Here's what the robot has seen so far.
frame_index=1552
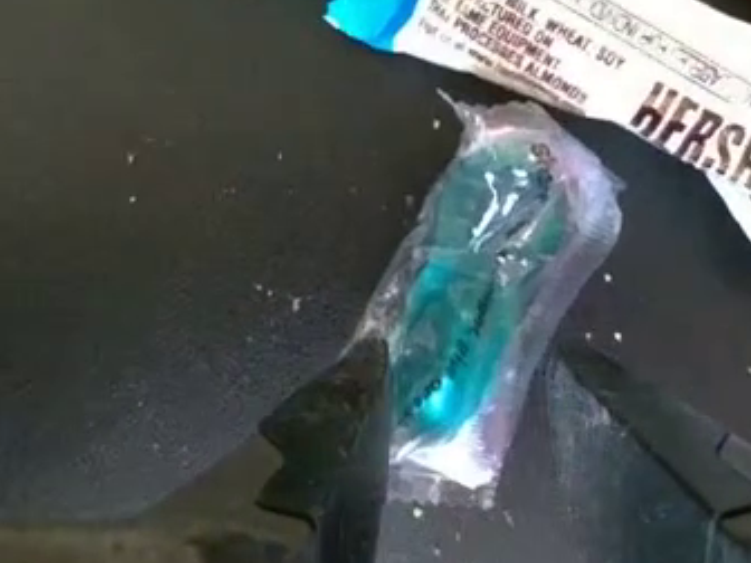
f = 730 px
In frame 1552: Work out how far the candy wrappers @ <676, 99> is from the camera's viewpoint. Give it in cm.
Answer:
Its depth is about 9.6 cm.
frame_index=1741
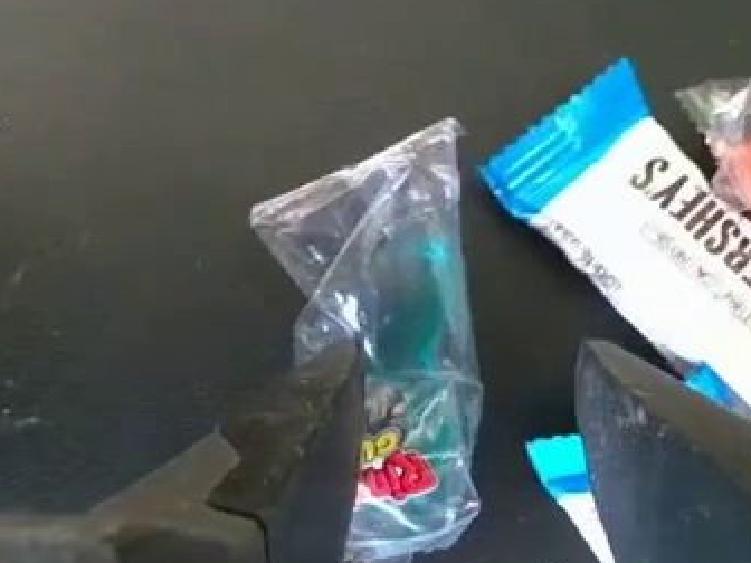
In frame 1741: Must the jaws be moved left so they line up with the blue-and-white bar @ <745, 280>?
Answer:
No
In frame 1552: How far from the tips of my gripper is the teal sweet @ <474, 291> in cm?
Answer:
About 1.3 cm from the teal sweet @ <474, 291>.
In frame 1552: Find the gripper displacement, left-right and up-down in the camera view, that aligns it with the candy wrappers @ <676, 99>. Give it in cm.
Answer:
You'd go 2.5 cm right and 4.2 cm up.
